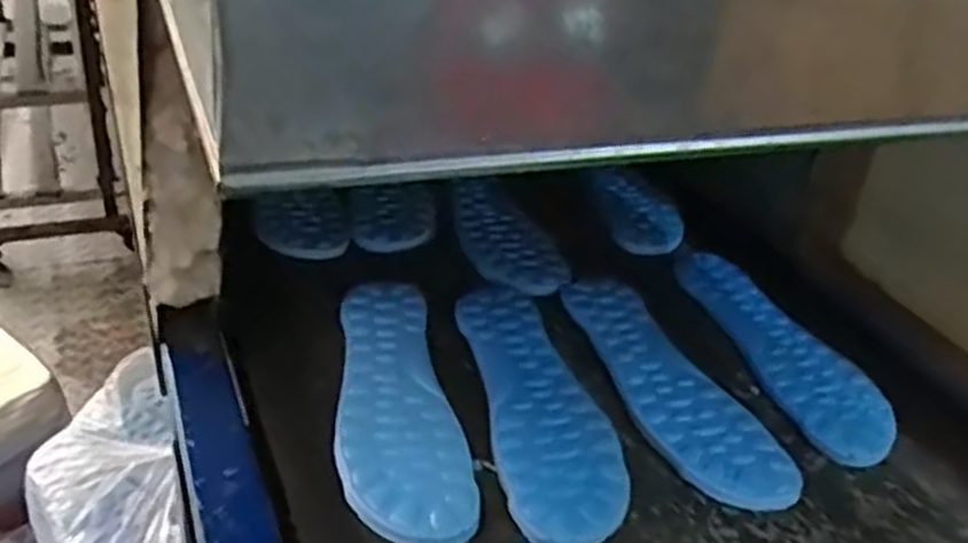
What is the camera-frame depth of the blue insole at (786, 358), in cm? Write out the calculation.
Edge pixels: (683, 253), (886, 456)
True span across the line of sight ~ 23.8 cm
Apparent span = sqrt((886 - 683)**2 + (456 - 253)**2) = 287 px
Focal length ~ 880 px
Depth = focal length * true span / apparent span = 880 * 23.8 / 287 = 73.0 cm
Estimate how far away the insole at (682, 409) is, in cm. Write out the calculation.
Edge pixels: (564, 287), (781, 510)
True span across the line of sight ~ 23.7 cm
Apparent span = sqrt((781 - 564)**2 + (510 - 287)**2) = 311 px
Depth = focal length * true span / apparent span = 880 * 23.7 / 311 = 67.1 cm
